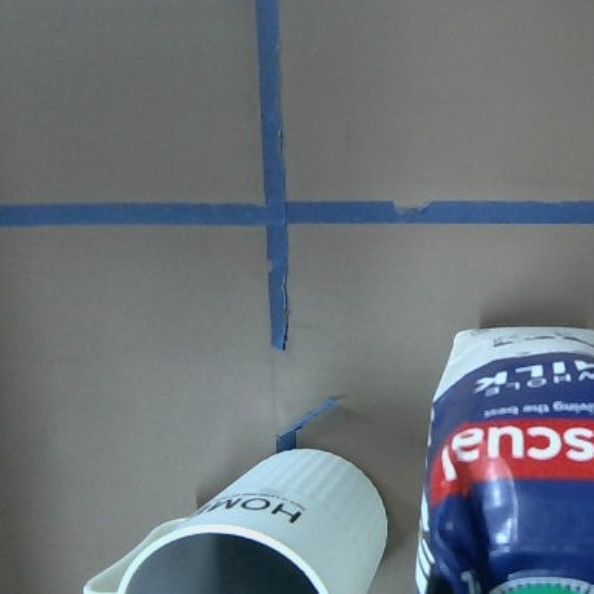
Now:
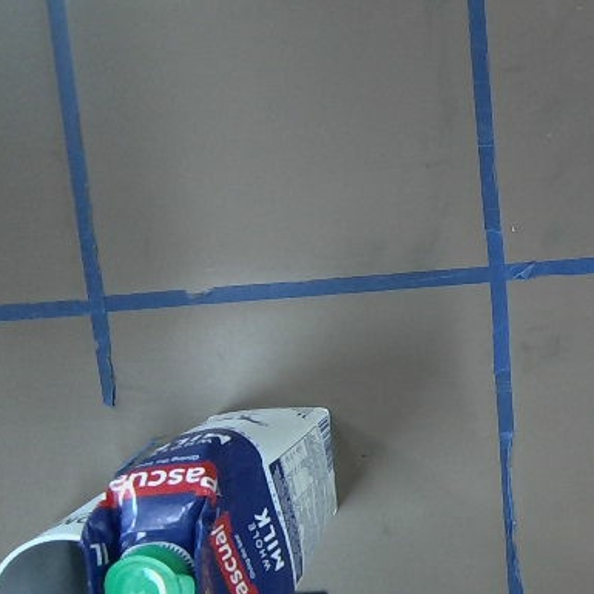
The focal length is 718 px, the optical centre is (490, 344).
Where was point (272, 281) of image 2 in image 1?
[512, 198]
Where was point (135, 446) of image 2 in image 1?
[305, 405]
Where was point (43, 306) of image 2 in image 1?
[207, 209]
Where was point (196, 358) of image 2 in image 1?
[398, 296]
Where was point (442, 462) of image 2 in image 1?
out of view
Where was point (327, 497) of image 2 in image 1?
hidden
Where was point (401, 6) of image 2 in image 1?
out of view
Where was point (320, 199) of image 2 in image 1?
[593, 86]
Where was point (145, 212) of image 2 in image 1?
[352, 89]
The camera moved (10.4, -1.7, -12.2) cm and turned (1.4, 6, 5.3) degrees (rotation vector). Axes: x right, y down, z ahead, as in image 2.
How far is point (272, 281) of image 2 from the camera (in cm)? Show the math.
In image 1: (512, 198)
Lens distortion: small
Without the rotation = (512, 198) rotated by (-1.4, -6, -5.3) degrees = (424, 218)
Shift in x = 424 − 272 = 152 px
Pixels from centre = 424 − 490 = -66 px
Depth = (focal length × move right − pixels from centre × move ahead) ÷ shift = (718 × 10.4 − (-66) × (-12.2)) ÷ 152 = (7467.2 − 805.2) ÷ 152 = 6662 ÷ 152 = 43.8 cm
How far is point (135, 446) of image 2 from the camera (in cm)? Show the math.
In image 1: (305, 405)
Lens distortion: small
Without the rotation = (305, 405) rotated by (-1.4, -6, -5.3) degrees = (229, 446)
Shift in x = 229 − 135 = 94 px
Pixels from centre = 229 − 490 = -261 px
Depth = (focal length × move right − pixels from centre × move ahead) ÷ shift = (718 × 10.4 − (-261) × (-12.2)) ÷ 94 = (7467.2 − 3184.2) ÷ 94 = 4283 ÷ 94 = 45.6 cm
